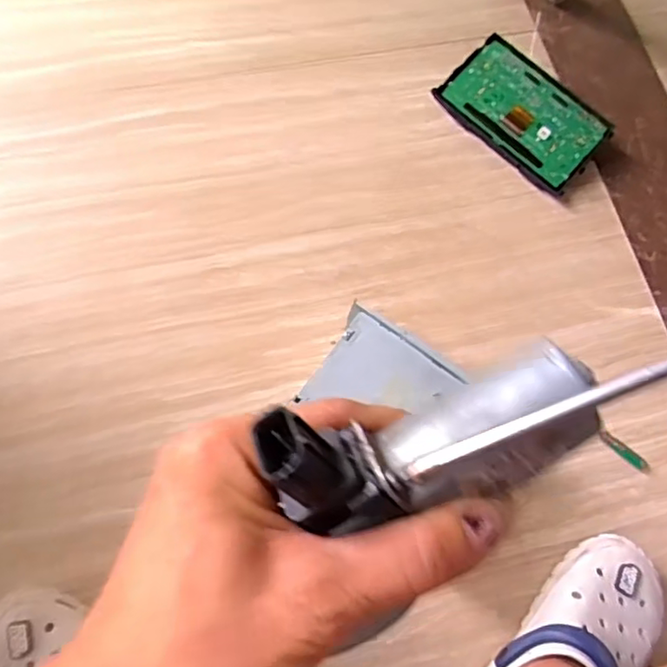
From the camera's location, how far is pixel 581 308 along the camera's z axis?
27.22 inches

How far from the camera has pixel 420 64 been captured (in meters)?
0.75

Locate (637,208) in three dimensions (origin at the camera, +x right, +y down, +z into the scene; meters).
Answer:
(0.361, -0.149, 0.720)

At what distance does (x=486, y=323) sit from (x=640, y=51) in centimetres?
40.9

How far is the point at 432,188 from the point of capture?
2.375 ft

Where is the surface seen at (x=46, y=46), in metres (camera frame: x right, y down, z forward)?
(-0.350, -0.350, 0.748)

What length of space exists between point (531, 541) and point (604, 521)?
8.0 cm

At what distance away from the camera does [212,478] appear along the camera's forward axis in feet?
0.56

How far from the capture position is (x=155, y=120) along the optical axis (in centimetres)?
75.5

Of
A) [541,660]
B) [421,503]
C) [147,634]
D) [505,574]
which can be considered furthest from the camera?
[505,574]

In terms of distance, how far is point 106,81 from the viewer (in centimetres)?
75.9

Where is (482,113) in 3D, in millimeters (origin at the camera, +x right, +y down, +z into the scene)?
(180, -266, 736)

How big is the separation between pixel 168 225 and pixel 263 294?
143mm

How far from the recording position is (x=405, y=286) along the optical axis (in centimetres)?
69.6

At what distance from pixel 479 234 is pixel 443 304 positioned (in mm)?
96

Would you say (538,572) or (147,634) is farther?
(538,572)

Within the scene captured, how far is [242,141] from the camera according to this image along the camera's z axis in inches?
29.43

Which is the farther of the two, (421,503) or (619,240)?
(619,240)

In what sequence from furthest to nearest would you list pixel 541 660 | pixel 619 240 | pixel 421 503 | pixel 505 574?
pixel 619 240 > pixel 505 574 > pixel 541 660 > pixel 421 503

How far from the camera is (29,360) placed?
2.085 feet

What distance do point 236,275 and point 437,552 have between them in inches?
21.58

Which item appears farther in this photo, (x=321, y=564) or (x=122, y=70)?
(x=122, y=70)
